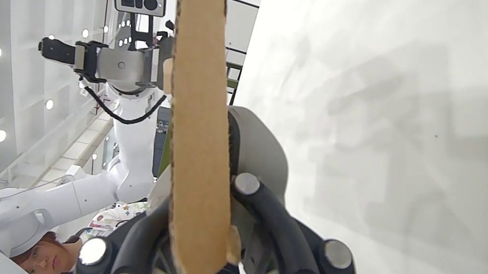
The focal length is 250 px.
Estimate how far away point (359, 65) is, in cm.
23.2
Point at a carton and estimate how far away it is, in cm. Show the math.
Position in the image: (199, 95)
Opposite edges: (171, 114), (228, 114)
Size in pixels = 228 - 171 = 57 px
Physical size ≈ 1.9 cm
Depth = focal length · physical size / size in pixels = 250 · 1.9 / 57 = 8.3 cm
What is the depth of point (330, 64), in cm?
28.4
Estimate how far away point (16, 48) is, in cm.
418.8
